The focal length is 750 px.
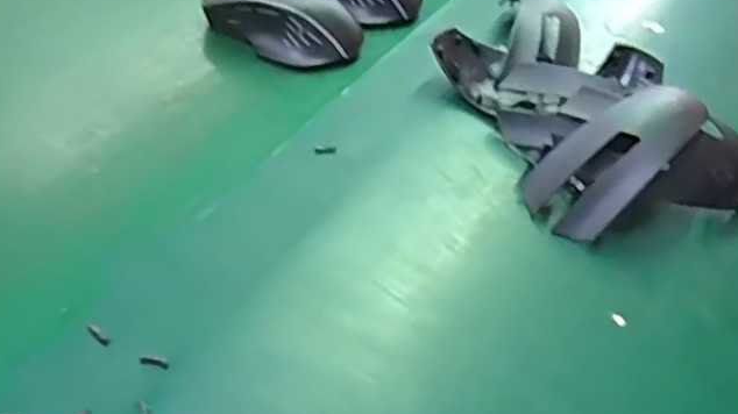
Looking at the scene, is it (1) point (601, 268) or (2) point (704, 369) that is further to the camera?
(1) point (601, 268)

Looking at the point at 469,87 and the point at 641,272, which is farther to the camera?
the point at 469,87

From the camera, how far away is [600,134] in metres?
0.422

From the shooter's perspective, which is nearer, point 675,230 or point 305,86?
point 675,230

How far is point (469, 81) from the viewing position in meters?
0.498

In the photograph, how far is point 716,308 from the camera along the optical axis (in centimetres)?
38.5

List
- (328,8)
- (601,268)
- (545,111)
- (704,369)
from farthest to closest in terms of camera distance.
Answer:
(328,8)
(545,111)
(601,268)
(704,369)

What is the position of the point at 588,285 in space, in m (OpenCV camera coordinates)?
(0.114, 0.041, 0.393)

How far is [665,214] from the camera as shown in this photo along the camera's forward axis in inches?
17.35

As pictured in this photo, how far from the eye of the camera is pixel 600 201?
42.4 centimetres

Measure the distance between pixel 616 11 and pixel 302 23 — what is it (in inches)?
11.00

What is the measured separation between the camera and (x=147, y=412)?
310 millimetres

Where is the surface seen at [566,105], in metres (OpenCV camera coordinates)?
(0.117, -0.060, 0.450)

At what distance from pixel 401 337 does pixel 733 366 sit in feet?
0.521

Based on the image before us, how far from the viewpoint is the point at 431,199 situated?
429 millimetres

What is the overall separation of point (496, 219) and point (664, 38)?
0.863 feet

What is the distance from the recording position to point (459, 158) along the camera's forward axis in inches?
18.00

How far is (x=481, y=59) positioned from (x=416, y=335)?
0.764 feet

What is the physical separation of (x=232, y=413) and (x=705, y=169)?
11.42 inches

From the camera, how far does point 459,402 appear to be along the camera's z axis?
0.329 meters

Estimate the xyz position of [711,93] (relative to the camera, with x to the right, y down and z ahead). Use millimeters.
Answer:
(247, -82, 549)

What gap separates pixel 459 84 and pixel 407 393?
0.234m

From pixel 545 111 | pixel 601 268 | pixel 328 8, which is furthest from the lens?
pixel 328 8
